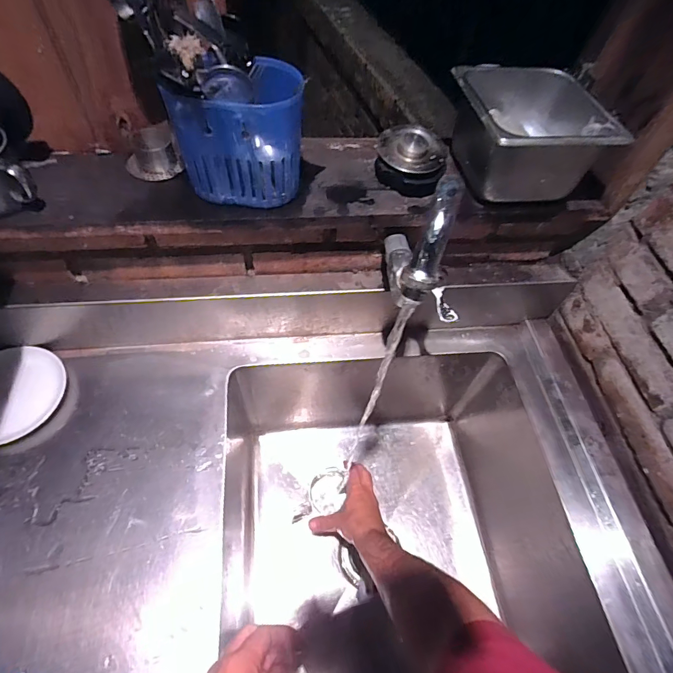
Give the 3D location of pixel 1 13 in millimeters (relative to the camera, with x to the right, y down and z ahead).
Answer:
(-339, -327, 406)

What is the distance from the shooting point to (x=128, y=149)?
1.651 feet

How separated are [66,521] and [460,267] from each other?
635mm

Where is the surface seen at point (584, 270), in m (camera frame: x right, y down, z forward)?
(0.387, -0.103, 0.625)

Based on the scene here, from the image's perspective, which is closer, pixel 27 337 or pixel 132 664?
pixel 132 664

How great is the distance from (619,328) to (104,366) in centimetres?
75.0

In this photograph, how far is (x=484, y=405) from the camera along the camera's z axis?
78.7cm

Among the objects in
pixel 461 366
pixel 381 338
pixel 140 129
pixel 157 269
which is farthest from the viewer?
pixel 461 366

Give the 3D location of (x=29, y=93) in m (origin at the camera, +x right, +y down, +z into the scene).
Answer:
(-0.351, -0.278, 0.459)

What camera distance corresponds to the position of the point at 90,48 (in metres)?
0.41

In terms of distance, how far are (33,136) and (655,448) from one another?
0.87 metres

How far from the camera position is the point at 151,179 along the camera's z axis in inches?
19.26

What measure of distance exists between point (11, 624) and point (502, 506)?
70.8 cm

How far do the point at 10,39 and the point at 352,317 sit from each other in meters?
0.51

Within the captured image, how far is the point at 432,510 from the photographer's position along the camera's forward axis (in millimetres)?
814

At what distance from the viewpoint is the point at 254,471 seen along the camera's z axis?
80.2 cm

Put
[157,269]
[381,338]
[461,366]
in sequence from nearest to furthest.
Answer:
[157,269], [381,338], [461,366]

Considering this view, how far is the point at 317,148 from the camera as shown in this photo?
0.55 metres

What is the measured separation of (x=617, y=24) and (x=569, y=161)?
201 millimetres

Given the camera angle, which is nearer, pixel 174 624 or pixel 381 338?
pixel 174 624

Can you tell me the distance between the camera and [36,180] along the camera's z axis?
0.47m

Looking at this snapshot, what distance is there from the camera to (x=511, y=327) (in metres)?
0.71

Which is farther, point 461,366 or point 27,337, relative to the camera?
point 461,366
